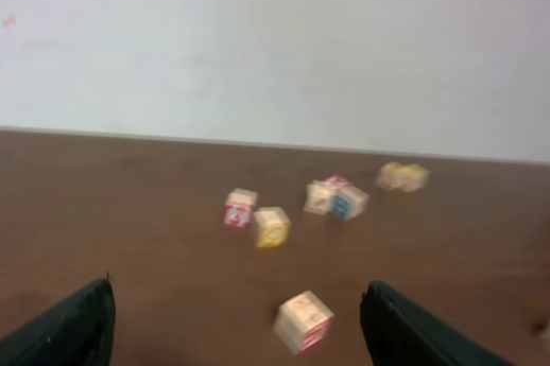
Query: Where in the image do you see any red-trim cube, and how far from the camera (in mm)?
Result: (x=303, y=320), 274 mm
